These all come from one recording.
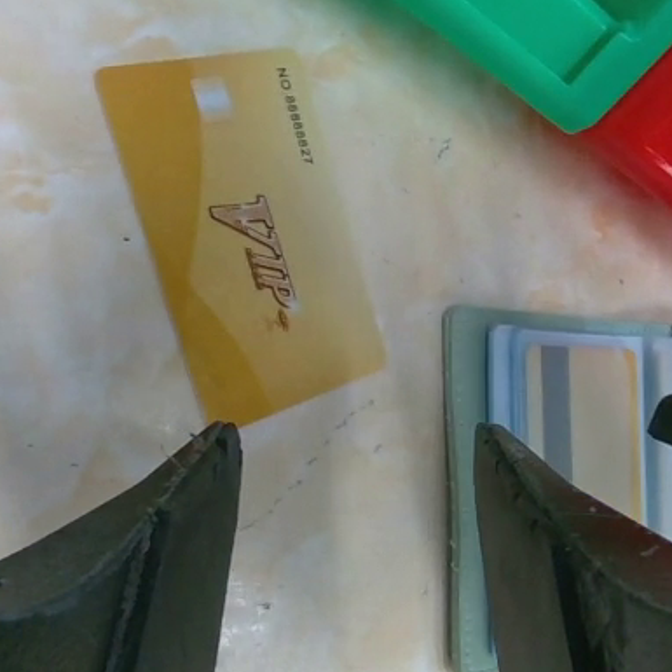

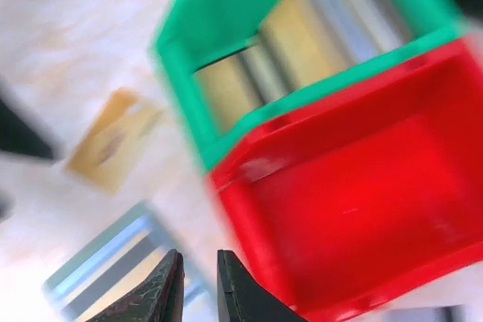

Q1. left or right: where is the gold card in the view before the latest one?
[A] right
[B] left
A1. B

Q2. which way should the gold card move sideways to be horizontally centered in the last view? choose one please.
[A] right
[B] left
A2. A

